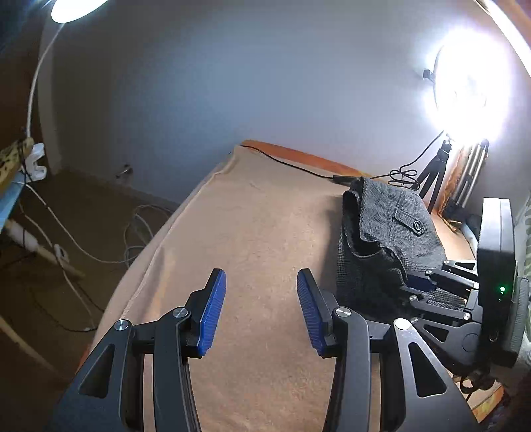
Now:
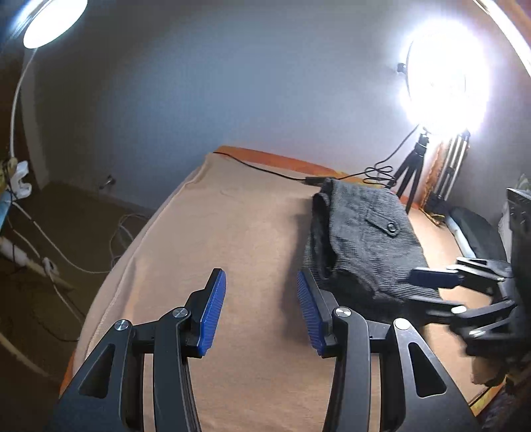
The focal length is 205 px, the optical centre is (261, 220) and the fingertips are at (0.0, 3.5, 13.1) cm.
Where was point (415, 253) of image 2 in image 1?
[438, 253]
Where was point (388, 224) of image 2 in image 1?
[414, 222]
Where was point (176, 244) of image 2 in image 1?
[205, 235]
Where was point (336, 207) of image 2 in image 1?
[366, 204]
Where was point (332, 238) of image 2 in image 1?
[362, 234]
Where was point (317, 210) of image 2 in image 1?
[347, 208]
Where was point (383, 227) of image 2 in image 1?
[409, 225]
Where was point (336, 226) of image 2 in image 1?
[365, 222]
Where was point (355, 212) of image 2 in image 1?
[384, 209]
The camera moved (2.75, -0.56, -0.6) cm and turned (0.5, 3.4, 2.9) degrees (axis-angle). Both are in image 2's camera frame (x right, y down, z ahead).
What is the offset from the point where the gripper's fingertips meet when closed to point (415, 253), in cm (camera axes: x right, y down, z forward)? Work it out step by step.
Same point in image 1: (438, 253)
Lens distortion: too large to triangulate
Depth ~ 24.6 cm
Right of the camera ~ 23.7 cm
Down from the camera ~ 5.1 cm
Offset = (right, down, depth) - fingertips = (23.7, 5.1, 24.6) - (0.0, 3.5, 13.1) = (23.7, 1.6, 11.5) cm
Between the fingers? no
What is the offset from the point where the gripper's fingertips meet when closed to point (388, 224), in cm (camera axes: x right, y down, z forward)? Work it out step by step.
Same point in image 1: (414, 222)
Lens distortion: too large to triangulate
Depth ~ 27.8 cm
Right of the camera ~ 20.0 cm
Down from the camera ~ 0.6 cm
Offset = (right, down, depth) - fingertips = (20.0, 0.6, 27.8) - (0.0, 3.5, 13.1) = (20.0, -2.9, 14.7) cm
Between the fingers? no
